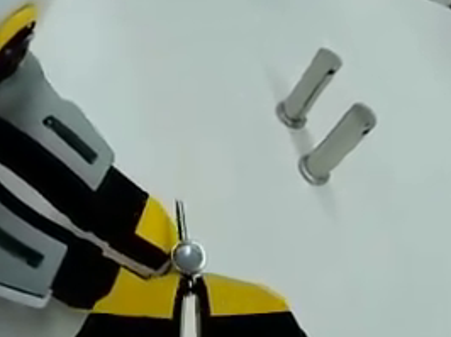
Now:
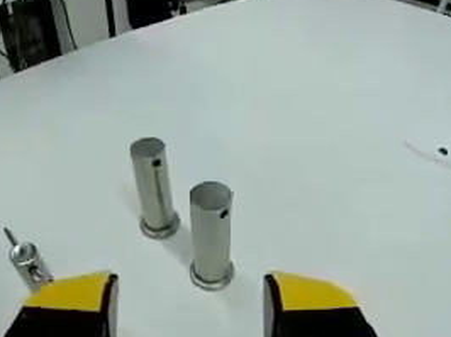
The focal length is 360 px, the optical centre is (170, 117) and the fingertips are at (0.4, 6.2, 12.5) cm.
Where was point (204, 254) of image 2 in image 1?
[321, 155]
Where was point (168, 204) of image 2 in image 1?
[309, 105]
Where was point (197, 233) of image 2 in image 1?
[333, 136]
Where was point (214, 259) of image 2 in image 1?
[324, 163]
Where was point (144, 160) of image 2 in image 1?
[325, 65]
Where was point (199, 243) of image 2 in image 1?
[328, 144]
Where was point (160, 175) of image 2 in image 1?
[324, 82]
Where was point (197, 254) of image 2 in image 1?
[316, 152]
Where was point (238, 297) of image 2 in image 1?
[323, 197]
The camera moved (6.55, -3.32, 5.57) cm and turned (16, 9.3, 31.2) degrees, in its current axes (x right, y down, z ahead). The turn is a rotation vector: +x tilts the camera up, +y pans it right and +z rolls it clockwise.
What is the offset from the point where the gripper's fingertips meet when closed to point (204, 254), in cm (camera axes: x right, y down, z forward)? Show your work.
In image 1: (321, 155)
Lens distortion: too large to triangulate
Depth: about 16.8 cm
Right of the camera: about 1.6 cm
Down from the camera: about 6.8 cm
From the fingertips = (right, down, depth) - fingertips = (1.6, 6.8, 16.8) - (0.4, 6.2, 12.5) = (1.2, 0.6, 4.3) cm
If I closed now, would that point be between the fingertips? no
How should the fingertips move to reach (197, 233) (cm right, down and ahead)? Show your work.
In image 1: (333, 136)
Lens distortion: too large to triangulate
Depth: about 16.3 cm
Right of the camera: about 1.2 cm
Down from the camera: about 5.5 cm
From the fingertips = (right, down, depth) - fingertips = (1.2, 5.5, 16.3) - (0.4, 6.2, 12.5) = (0.8, -0.7, 3.8) cm
If I closed now, would that point be between the fingertips? no
